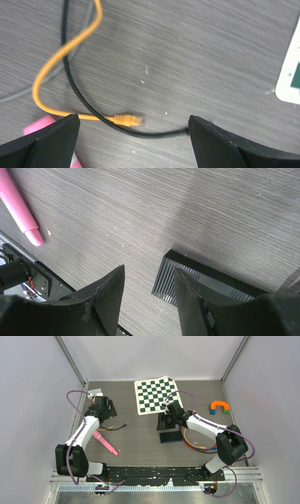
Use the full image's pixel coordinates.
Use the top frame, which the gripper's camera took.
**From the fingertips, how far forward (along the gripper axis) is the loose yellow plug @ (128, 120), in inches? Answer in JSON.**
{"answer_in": 2.3}

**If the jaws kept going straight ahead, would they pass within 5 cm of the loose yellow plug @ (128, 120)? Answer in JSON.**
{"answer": false}

